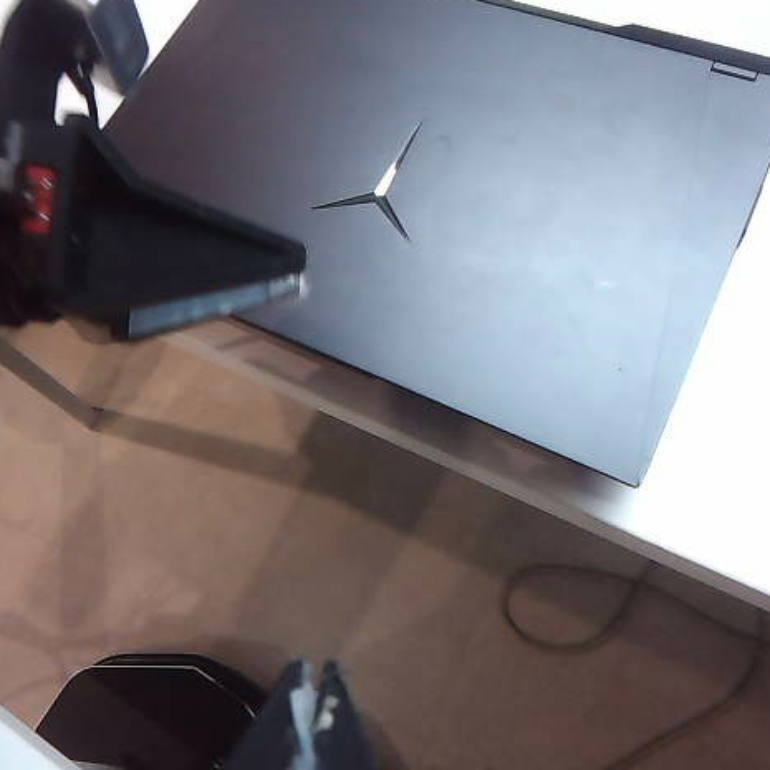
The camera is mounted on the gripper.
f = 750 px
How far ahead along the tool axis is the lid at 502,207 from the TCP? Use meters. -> Around 0.326 meters.
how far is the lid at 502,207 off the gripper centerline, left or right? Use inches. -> Right 2.7 inches.
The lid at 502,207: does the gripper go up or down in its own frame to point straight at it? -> Down.
